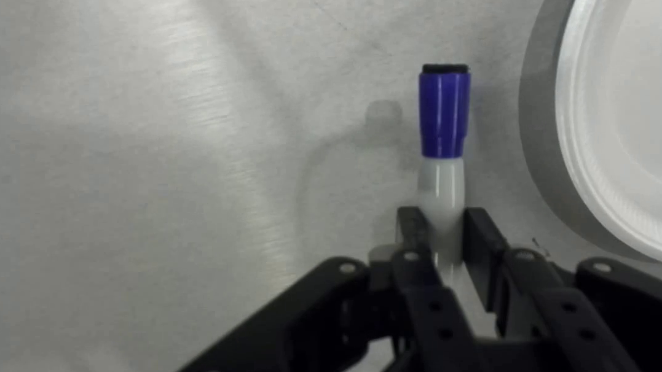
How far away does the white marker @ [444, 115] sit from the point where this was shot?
I'd estimate 15.9 centimetres.
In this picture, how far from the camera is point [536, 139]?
Estimated at 23.7 centimetres.
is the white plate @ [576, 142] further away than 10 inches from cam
no
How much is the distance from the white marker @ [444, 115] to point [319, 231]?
Roughly 12.7 centimetres in a straight line.
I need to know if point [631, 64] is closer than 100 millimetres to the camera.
no
